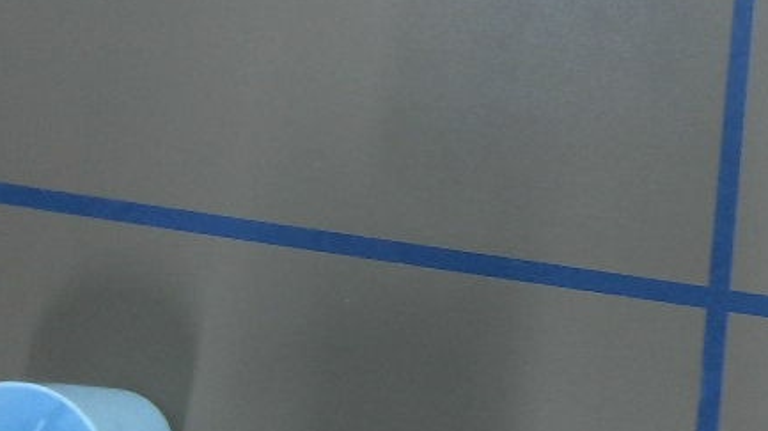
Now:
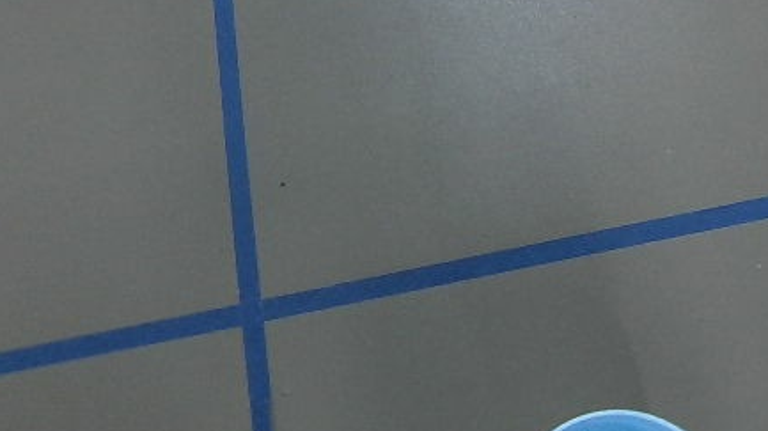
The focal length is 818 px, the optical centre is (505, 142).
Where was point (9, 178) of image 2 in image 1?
out of view
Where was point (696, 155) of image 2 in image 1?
[339, 177]
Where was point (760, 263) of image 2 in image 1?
[349, 297]
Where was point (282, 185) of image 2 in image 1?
out of view
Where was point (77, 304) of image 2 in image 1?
out of view
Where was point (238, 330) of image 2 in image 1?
out of view
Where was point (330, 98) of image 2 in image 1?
[39, 5]
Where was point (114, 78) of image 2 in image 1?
out of view
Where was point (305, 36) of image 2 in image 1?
out of view
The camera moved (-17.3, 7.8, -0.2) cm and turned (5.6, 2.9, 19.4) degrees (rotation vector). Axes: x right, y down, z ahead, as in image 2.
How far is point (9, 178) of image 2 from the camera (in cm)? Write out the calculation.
Match in image 1: out of view, so can't triangulate
Depth ≈ 39.9 cm
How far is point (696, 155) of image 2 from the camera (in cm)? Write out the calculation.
Match in image 1: (339, 177)
Lens distortion: small
With the camera's turn undone = (339, 177) rotated by (-5.6, -2.9, -19.4) degrees = (329, 319)
Parallax in x = 329 − 696 = -367 px
Pixels from centre = 329 − 505 = -176 px
Depth = (focal length × move right − pixels from centre × move ahead) / parallax = (818 × (-17.3) − (-176) × (-0.2)) / (-367) = (-14151.4 − 35.2) / (-367) = -14186.6 / (-367) = 38.7 cm
